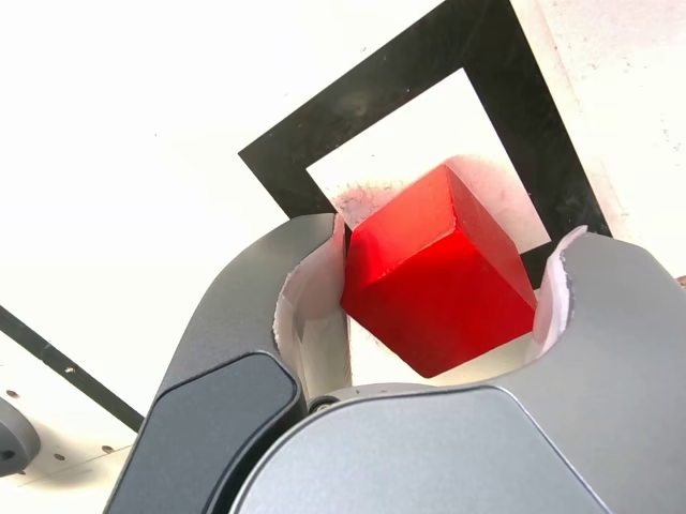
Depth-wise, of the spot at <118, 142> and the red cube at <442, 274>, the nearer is the red cube at <442, 274>.
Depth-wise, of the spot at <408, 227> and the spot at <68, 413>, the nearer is the spot at <408, 227>.
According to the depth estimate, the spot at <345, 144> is 14.4 centimeters from the camera.
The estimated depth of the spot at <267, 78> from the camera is 13.6 centimeters.
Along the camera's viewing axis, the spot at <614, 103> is 12.4 centimeters out.
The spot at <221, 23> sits 12.9 centimeters from the camera.
